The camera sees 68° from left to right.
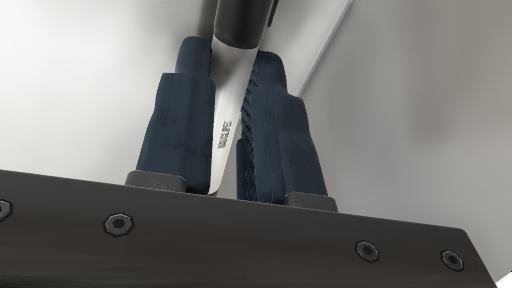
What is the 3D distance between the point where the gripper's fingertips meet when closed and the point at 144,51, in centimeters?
3.5

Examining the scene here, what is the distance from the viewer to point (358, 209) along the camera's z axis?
0.15 meters

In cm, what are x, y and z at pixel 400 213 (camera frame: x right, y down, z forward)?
(4.9, 2.4, 12.8)

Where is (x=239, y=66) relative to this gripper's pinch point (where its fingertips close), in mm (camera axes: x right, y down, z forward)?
(6, -1, -15)

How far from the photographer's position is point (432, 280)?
0.07 m

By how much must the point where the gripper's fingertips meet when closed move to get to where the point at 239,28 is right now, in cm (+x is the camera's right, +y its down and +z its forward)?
(0.6, -1.1, -2.5)

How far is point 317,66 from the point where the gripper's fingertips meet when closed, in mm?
51

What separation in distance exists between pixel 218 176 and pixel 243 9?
0.08 metres

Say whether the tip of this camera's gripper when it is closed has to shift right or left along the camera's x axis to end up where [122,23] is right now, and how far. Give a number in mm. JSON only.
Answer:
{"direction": "left", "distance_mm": 38}

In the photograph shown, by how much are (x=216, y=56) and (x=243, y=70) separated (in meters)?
0.01

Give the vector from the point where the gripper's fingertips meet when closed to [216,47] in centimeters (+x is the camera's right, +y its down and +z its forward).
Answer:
(-0.3, -0.7, -1.7)

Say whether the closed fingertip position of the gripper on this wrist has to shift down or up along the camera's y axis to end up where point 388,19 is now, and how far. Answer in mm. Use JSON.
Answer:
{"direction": "up", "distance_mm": 20}

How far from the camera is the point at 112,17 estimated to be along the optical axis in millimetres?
139

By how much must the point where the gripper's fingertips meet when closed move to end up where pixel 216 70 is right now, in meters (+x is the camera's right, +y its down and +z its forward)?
(-0.003, 0.000, -0.012)

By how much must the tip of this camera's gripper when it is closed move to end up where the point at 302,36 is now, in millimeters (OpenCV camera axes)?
(32, -21, 17)

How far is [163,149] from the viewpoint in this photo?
89 mm

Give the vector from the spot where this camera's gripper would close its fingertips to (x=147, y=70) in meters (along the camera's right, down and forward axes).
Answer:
(-0.034, -0.003, 0.006)

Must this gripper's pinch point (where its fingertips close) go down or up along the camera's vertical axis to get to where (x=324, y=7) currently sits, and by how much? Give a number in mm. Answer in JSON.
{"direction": "up", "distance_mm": 31}

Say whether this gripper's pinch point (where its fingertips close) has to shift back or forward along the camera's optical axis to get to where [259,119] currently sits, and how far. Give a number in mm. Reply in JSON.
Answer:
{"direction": "back", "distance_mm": 41}
